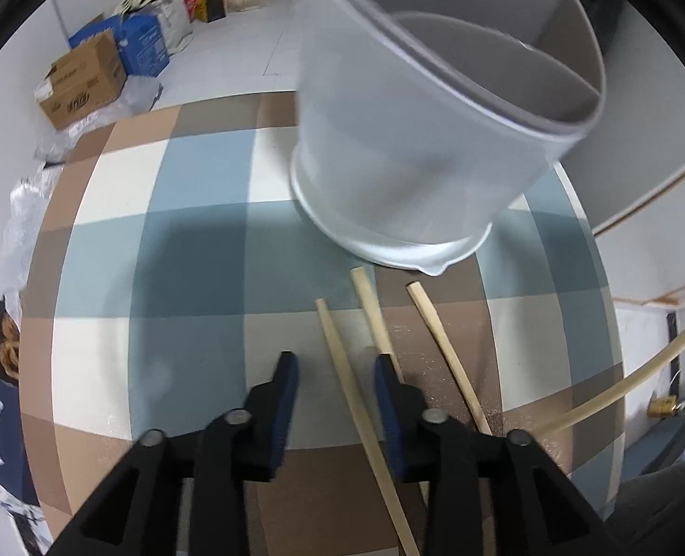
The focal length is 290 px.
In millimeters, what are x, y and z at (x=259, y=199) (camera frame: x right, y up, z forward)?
(-45, 43, 150)

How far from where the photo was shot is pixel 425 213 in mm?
96

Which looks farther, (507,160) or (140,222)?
(140,222)

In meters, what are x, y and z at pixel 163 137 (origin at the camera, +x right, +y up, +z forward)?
(-0.125, 0.102, 0.158)

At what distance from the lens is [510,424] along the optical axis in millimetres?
124

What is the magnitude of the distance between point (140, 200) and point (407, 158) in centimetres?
15.5

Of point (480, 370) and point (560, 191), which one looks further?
point (560, 191)

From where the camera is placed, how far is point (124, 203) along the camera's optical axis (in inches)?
5.41

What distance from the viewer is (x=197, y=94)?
0.741 meters

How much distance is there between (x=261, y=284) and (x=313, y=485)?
0.098 meters

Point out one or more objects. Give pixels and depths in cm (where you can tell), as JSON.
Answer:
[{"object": "checked tablecloth", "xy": [194, 254], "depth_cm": 13.4}, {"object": "cardboard box", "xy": [84, 81]}, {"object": "grey divided utensil holder", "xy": [406, 161], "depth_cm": 7.4}]

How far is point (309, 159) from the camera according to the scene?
0.361ft

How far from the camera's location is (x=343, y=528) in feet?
0.319

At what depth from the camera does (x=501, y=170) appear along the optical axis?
0.224 feet

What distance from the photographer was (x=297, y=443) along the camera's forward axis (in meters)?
0.111

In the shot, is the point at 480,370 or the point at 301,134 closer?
the point at 301,134

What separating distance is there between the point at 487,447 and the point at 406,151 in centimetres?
8.8

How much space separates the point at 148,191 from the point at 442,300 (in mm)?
181
